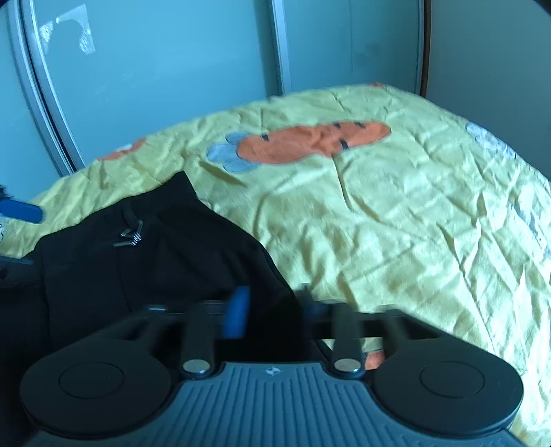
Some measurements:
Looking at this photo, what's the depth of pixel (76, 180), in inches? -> 10.1 inches
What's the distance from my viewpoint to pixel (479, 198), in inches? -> 7.1 inches
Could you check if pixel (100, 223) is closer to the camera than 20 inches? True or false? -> True
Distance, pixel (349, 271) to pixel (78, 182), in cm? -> 32.0 centimetres
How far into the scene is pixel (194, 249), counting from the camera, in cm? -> 15.1 centimetres
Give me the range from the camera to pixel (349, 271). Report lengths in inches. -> 5.9 inches
